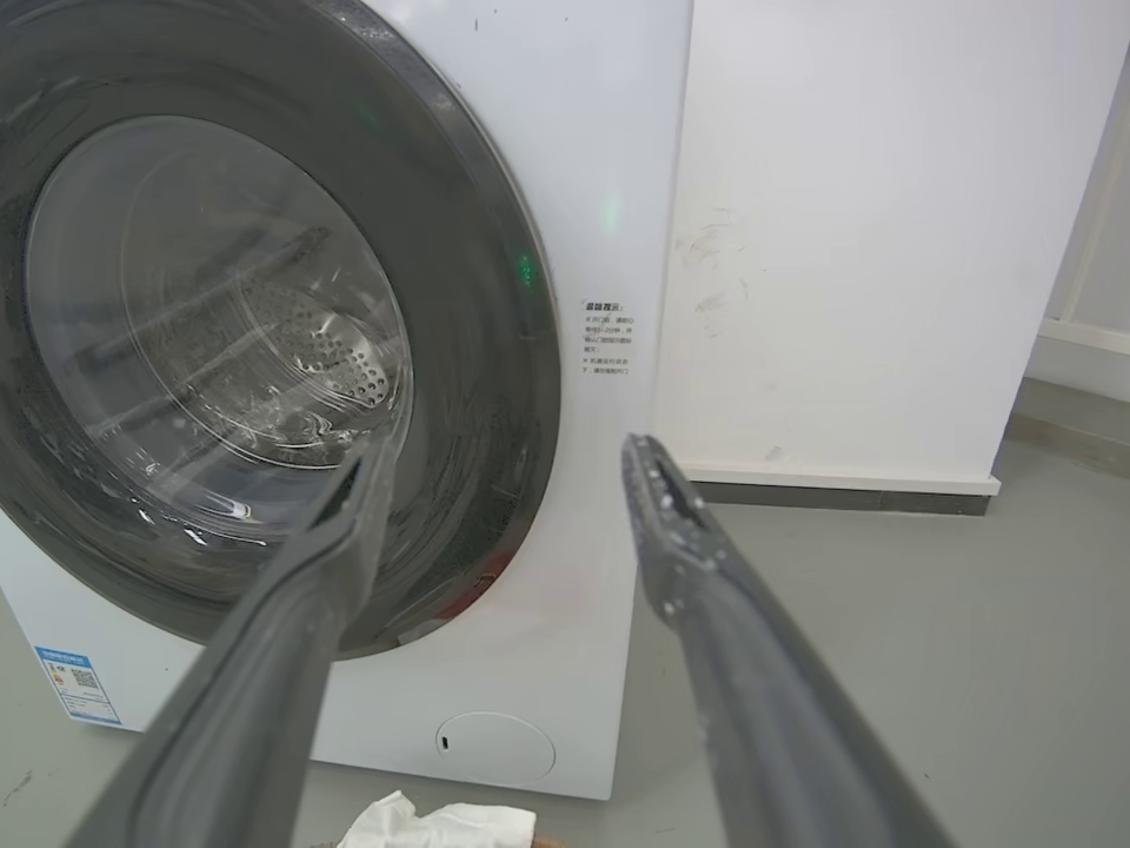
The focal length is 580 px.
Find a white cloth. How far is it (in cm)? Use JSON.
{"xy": [493, 820], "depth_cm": 42.0}
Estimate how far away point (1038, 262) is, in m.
0.783
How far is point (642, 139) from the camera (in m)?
0.308
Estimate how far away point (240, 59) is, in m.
0.291
